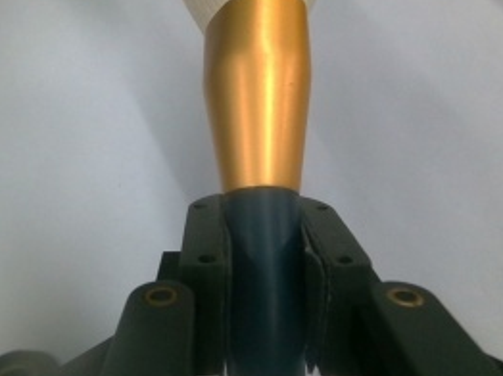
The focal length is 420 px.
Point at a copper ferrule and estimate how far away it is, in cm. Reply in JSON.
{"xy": [256, 47], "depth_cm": 7.8}
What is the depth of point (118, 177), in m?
0.170
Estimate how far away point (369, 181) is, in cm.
16.5
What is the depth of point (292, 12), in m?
0.080
